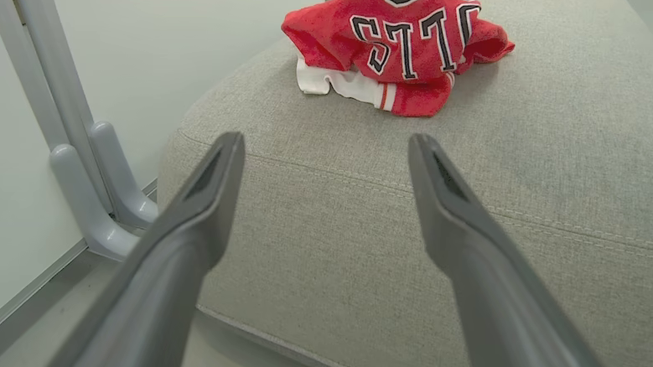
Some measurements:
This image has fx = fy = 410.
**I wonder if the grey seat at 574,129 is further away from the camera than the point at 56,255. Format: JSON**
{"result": false}

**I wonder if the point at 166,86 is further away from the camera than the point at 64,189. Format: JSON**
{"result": true}

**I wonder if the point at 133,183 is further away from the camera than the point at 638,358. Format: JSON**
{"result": true}

